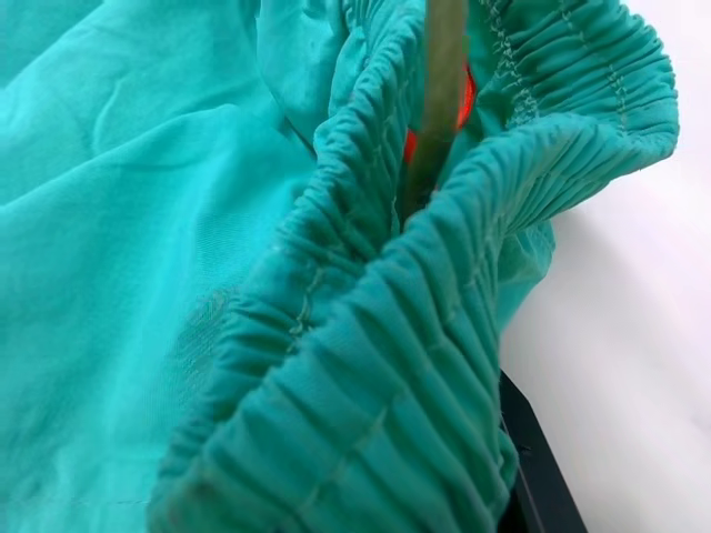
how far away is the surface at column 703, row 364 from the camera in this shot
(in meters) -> Roughly 0.139 meters from the viewpoint.
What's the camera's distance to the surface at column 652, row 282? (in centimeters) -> That's 14.2 centimeters.
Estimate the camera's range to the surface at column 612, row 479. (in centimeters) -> It's roughly 13.1 centimeters from the lens.
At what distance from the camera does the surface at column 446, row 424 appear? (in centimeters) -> Roughly 6.0 centimeters from the viewpoint.
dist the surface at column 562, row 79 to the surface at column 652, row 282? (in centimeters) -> approx 9.3 centimeters
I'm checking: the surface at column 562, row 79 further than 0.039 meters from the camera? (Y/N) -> Y
